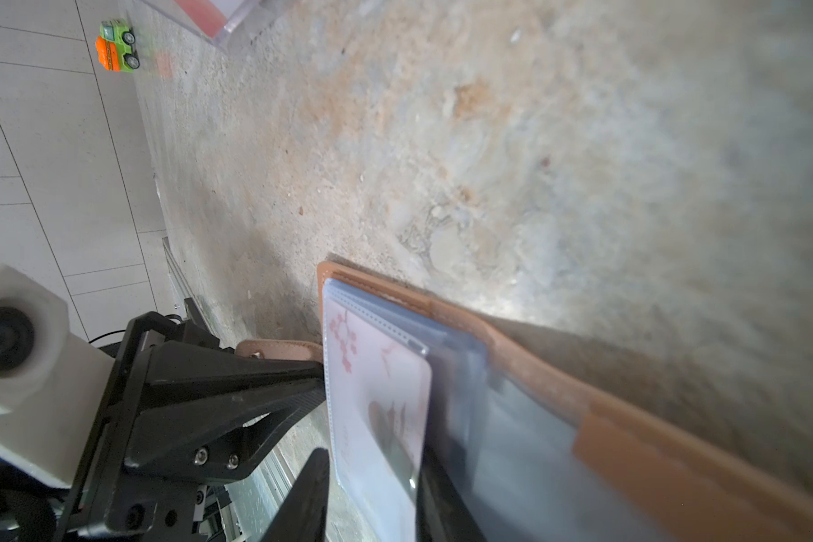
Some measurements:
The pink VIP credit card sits one inch from the gripper's fingertips.
